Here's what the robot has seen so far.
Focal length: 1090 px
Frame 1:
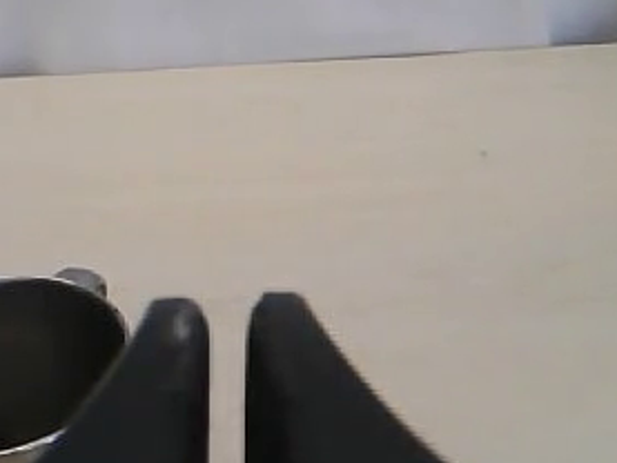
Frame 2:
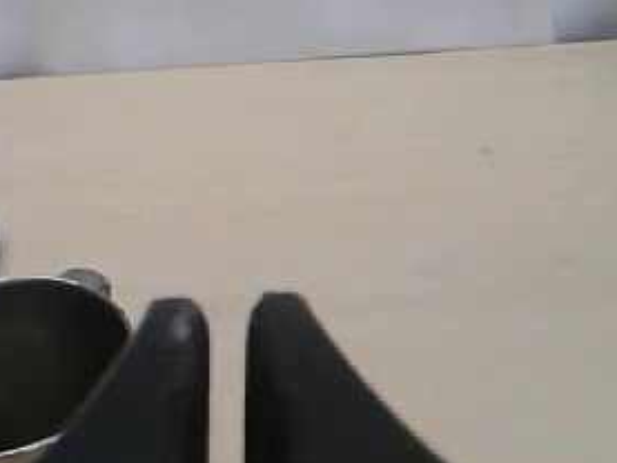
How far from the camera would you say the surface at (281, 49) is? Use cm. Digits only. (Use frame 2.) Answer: 74.2
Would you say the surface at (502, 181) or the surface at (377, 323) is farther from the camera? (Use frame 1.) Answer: surface at (502, 181)
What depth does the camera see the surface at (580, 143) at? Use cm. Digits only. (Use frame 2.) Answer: 64.7
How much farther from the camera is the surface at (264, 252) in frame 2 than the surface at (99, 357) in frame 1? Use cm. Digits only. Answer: 16.9
